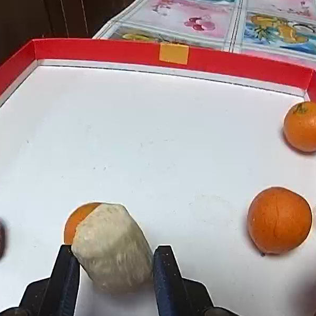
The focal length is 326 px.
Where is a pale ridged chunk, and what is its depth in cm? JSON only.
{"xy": [113, 254], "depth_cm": 10.8}
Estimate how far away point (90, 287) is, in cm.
14.5
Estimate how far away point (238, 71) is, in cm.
25.4
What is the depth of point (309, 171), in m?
0.187
